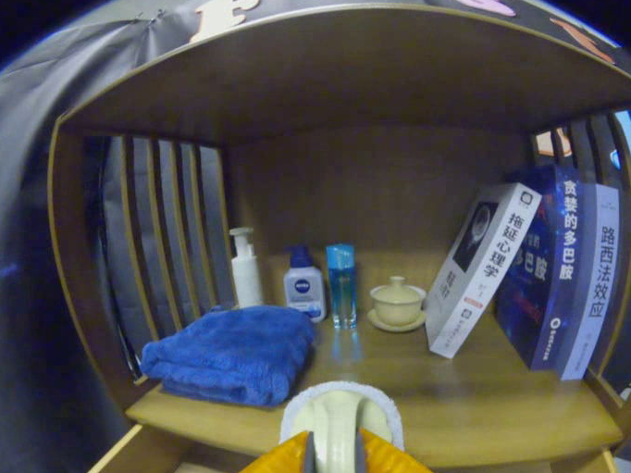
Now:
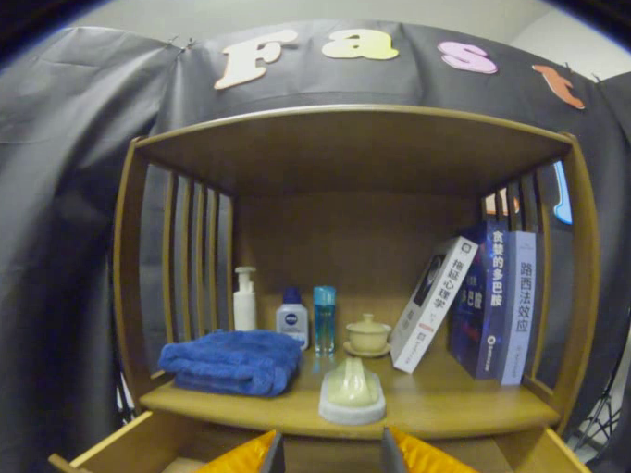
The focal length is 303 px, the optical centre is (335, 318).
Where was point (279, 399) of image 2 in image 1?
[281, 409]
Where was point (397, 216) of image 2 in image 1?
[427, 152]
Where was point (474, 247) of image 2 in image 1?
[536, 198]
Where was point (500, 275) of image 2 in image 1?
[572, 239]
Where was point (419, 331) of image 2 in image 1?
[464, 307]
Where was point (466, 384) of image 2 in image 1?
[518, 378]
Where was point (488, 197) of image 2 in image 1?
[542, 135]
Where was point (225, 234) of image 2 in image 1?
[214, 192]
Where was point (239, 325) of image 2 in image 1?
[241, 296]
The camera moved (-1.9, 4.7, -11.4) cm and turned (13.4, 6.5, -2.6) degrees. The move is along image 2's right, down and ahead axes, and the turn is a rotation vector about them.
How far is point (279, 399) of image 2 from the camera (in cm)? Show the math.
Same point in image 1: (281, 409)
Lens distortion: too large to triangulate
Estimated depth ≈ 36.4 cm
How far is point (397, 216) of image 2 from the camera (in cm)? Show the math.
Same point in image 1: (427, 152)
Lens distortion: too large to triangulate
Estimated depth ≈ 58.8 cm
